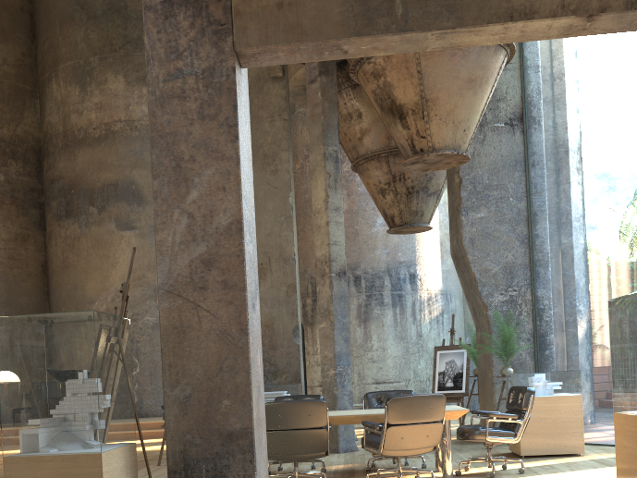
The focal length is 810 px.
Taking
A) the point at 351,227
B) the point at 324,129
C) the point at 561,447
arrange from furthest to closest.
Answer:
the point at 351,227 > the point at 324,129 > the point at 561,447

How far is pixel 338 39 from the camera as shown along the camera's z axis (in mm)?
5737

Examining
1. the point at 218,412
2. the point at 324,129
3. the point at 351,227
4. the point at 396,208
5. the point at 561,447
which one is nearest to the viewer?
the point at 218,412

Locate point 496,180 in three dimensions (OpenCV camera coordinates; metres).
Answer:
(2.52, -0.79, 12.09)

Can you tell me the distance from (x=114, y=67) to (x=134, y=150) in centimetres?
203

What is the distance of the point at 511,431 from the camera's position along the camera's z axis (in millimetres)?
8068

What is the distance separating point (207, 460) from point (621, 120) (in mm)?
13489

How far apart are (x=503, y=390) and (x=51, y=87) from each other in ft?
47.7

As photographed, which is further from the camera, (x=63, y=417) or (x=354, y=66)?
(x=63, y=417)

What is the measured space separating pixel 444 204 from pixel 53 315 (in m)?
23.4

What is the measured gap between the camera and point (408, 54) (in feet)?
32.4

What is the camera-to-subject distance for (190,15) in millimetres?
5815

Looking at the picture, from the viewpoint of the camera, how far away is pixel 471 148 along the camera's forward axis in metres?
12.2

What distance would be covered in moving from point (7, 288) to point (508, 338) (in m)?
13.7

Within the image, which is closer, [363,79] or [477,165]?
[363,79]

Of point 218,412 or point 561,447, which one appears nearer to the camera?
point 218,412

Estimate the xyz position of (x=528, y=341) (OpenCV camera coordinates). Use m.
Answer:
(2.98, 1.46, 11.69)

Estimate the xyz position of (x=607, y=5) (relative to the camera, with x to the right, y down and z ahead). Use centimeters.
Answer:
(184, -146, 568)

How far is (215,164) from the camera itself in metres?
5.64

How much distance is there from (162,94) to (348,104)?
9.11m

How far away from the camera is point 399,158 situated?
1448cm

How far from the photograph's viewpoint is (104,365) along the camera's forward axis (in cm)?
5140

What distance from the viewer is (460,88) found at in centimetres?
998
